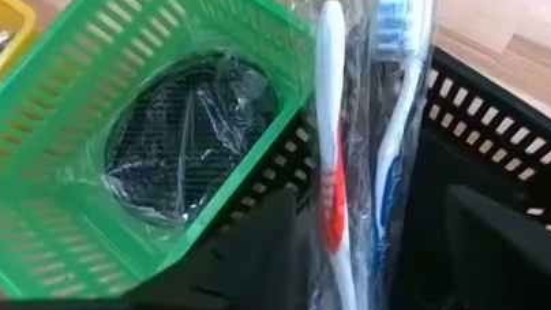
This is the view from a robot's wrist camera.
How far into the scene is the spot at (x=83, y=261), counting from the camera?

approximately 0.217 m

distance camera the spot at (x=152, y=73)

approximately 0.246 m

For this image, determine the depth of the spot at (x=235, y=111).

approximately 0.221 m

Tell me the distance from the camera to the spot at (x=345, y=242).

approximately 0.150 m

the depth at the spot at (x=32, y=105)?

approximately 0.218 m

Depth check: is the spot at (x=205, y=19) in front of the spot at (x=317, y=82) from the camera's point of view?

no

